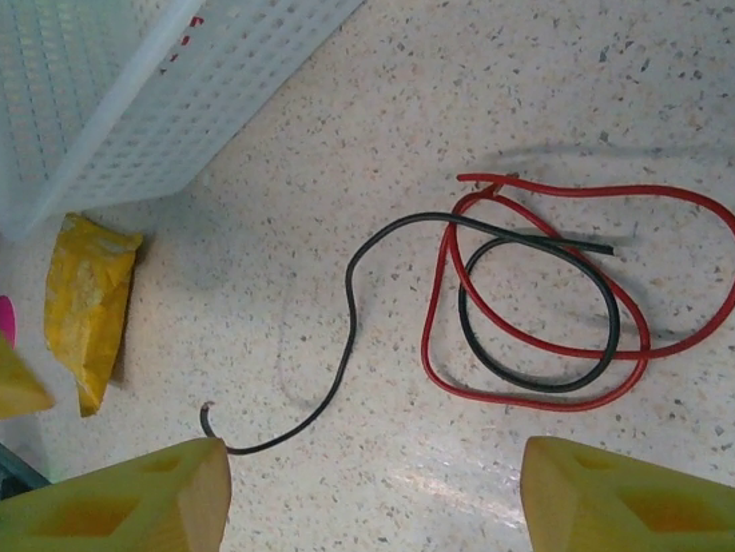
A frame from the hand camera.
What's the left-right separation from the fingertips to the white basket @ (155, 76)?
left 9.4 cm

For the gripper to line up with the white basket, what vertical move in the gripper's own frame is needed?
up 4.8 cm

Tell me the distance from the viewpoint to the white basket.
approximately 22.5 cm

